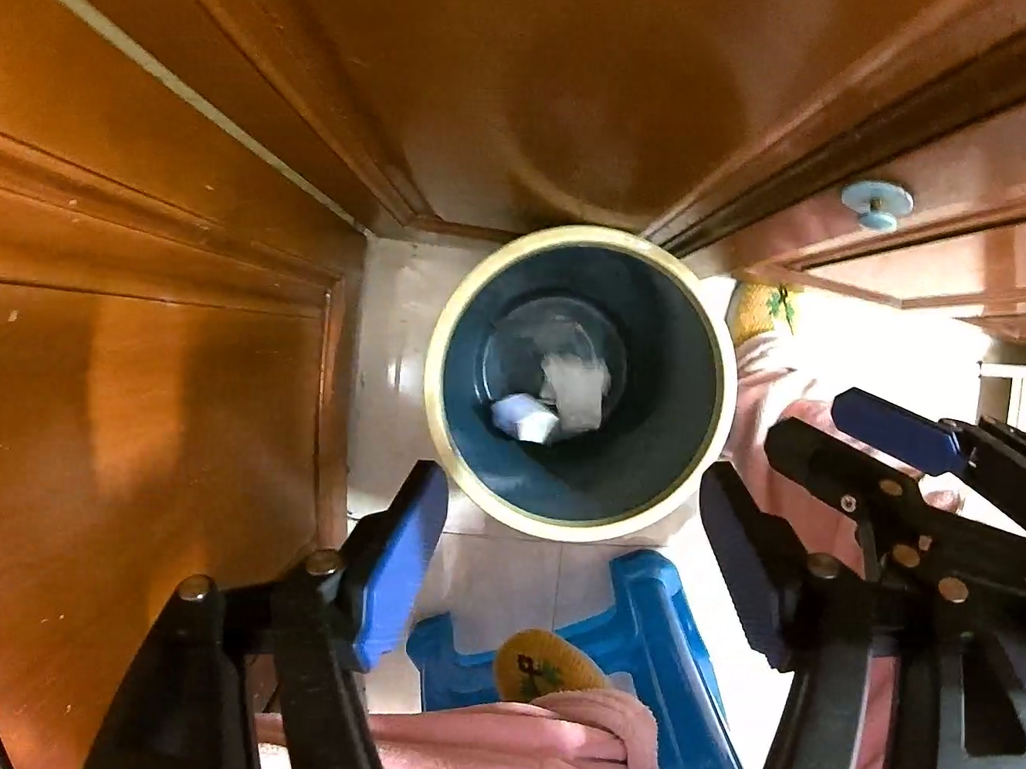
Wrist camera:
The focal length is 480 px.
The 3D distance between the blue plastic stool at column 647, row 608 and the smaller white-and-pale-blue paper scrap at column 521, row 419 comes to 26.5 centimetres.
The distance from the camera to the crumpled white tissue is 56.4 centimetres.
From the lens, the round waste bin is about 35.2 centimetres away.
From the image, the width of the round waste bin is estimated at 23.7 centimetres.
